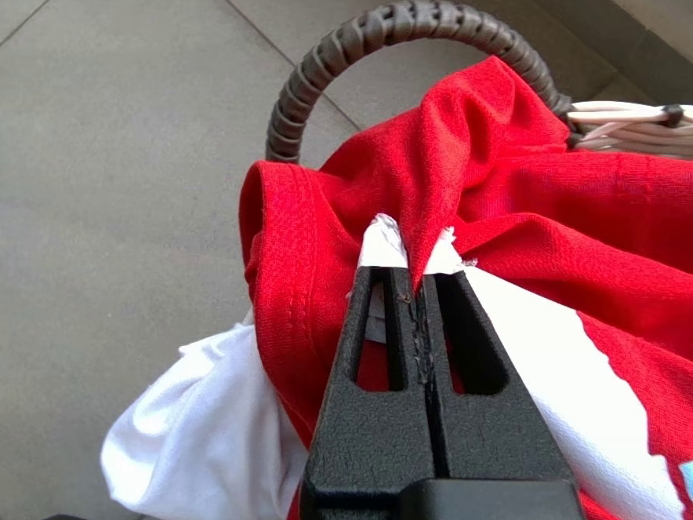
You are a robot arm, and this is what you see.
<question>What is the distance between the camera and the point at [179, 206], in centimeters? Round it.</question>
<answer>Around 61 cm.</answer>
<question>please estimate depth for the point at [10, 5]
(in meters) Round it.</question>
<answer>Roughly 0.68 m from the viewpoint.</answer>
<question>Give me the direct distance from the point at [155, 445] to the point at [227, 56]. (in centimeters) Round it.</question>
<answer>They're about 55 cm apart.</answer>
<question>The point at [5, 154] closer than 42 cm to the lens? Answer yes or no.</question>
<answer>no</answer>
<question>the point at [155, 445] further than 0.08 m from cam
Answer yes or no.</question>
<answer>yes</answer>
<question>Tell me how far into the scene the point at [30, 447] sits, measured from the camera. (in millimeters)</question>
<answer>Its depth is about 578 mm.</answer>
